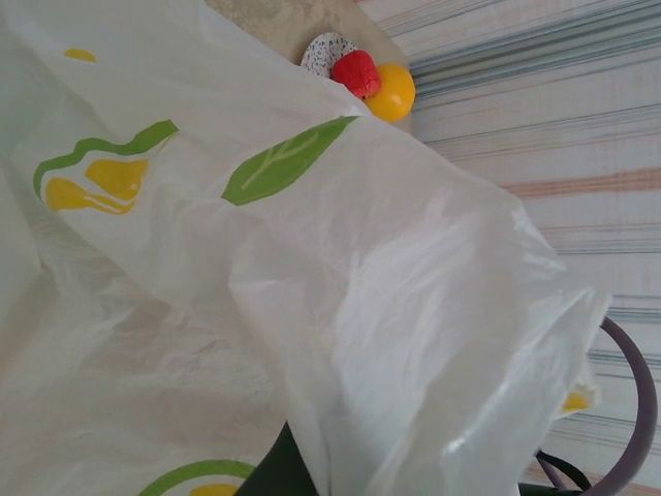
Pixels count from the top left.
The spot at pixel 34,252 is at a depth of 20.3 cm.
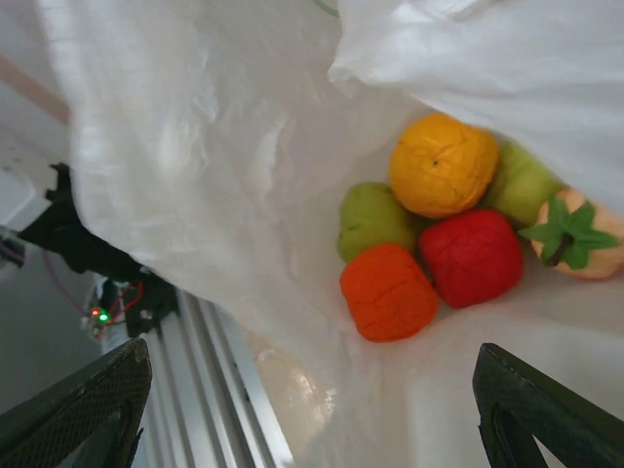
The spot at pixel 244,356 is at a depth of 35.2 cm.
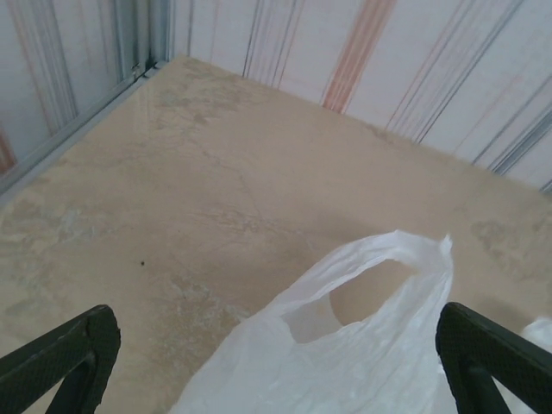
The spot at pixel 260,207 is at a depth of 34.9 cm.
